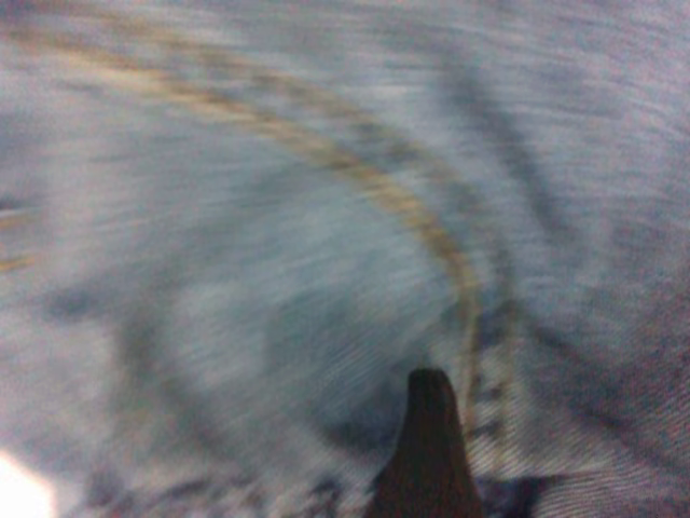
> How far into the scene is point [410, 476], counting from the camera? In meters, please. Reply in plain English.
Point [410, 476] has a depth from the camera of 0.091 m.
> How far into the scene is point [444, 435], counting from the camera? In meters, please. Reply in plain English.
Point [444, 435] has a depth from the camera of 0.101 m.
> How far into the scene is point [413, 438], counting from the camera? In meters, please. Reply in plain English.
Point [413, 438] has a depth from the camera of 0.101 m.
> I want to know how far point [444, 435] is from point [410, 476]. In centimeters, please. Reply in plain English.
The 3D distance between point [444, 435] and point [410, 476] comes to 1.2 cm.
